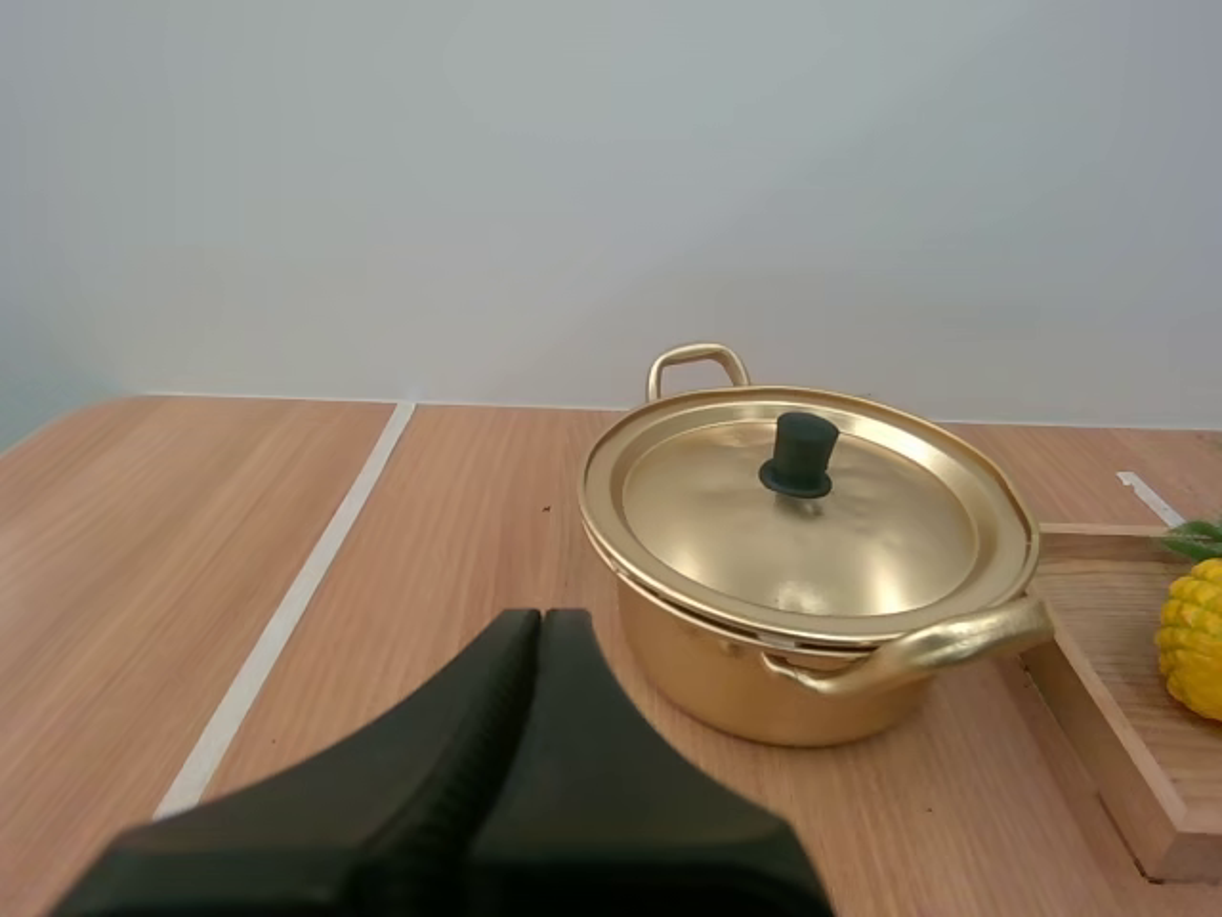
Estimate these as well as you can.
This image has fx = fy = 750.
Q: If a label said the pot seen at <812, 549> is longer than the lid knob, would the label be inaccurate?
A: No.
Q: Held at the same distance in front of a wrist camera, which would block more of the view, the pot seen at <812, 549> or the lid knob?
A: The pot.
